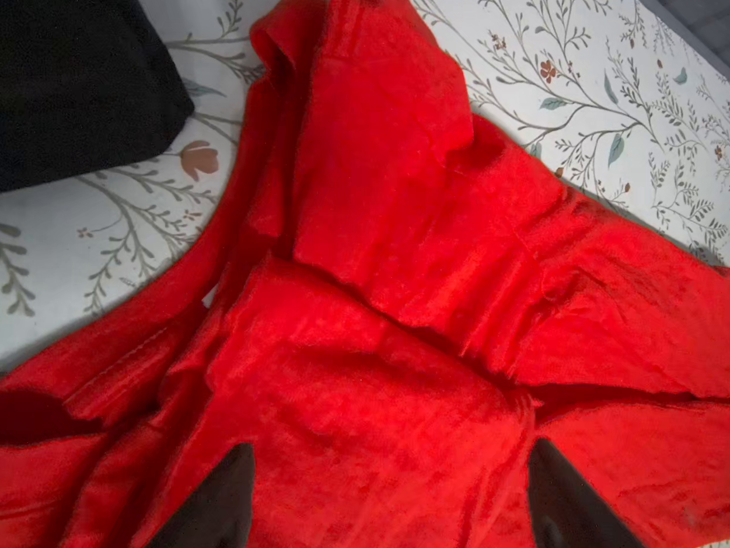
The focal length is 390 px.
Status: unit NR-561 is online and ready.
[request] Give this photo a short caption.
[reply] Rumpled red fabric on a floral surface
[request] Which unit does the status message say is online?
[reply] The unit that is online is NR-561.
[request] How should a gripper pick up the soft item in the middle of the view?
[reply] Pinch one of its raised folds between the fingers and lift slowly so it doesn't snag or slip.
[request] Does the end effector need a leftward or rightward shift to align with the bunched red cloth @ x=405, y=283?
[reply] right
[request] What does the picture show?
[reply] A wrinkled piece of bright red fabric lies across a white surface printed with leafy sprigs and flowers, with a black object in the upper left corner and dark gripper tips at the bottom edge.
